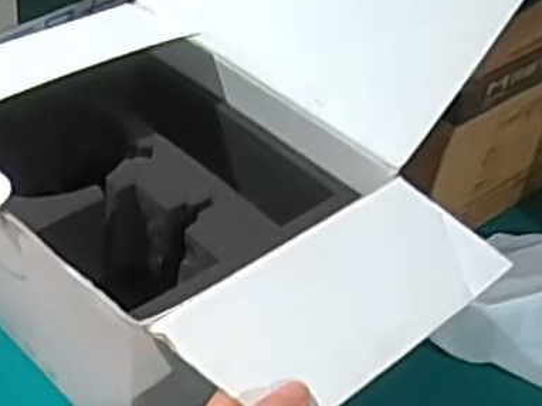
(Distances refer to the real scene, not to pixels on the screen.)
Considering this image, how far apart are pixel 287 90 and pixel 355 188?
8.4cm

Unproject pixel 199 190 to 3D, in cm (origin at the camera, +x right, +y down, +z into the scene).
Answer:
(-4.5, -0.8, 55.7)

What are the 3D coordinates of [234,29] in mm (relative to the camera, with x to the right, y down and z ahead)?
(-26, -124, 638)

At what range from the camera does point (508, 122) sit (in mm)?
643

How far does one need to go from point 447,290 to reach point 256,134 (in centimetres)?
19.5

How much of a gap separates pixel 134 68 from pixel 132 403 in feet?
0.988

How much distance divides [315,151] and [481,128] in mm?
116

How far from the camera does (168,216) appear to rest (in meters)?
0.545

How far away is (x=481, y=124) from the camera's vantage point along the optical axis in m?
0.615

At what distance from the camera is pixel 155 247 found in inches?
22.23

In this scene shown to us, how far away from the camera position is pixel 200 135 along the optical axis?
0.658m

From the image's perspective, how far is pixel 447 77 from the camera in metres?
0.562

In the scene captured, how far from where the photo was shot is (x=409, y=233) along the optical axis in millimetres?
519

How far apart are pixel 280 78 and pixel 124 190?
13.9 centimetres

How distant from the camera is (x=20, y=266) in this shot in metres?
0.498

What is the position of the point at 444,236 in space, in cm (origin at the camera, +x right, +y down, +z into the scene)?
(10.0, 1.9, 52.6)

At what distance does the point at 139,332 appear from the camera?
1.441 feet
